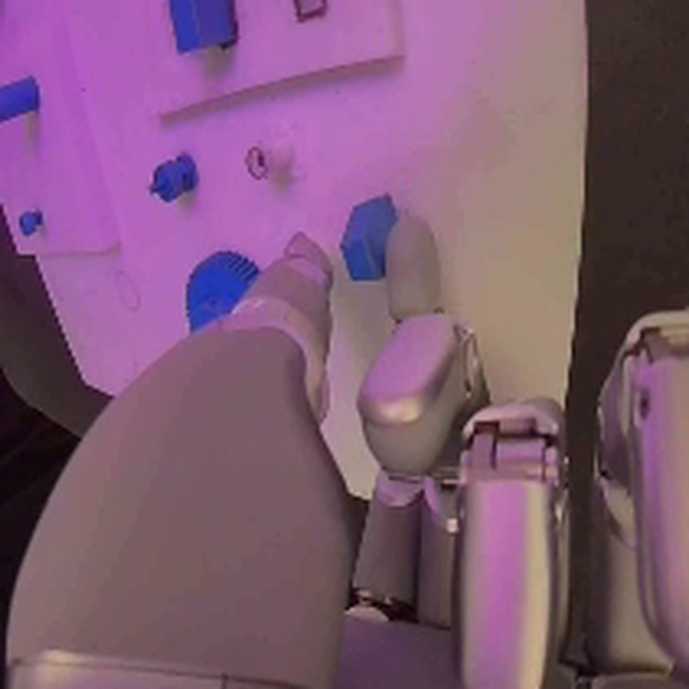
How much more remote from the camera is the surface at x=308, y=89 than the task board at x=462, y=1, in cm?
Roughly 3.5 centimetres.
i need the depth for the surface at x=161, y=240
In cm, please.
Roughly 22.2 centimetres.
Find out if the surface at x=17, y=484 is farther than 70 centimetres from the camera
Yes.
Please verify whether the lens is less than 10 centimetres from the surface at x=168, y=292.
No.
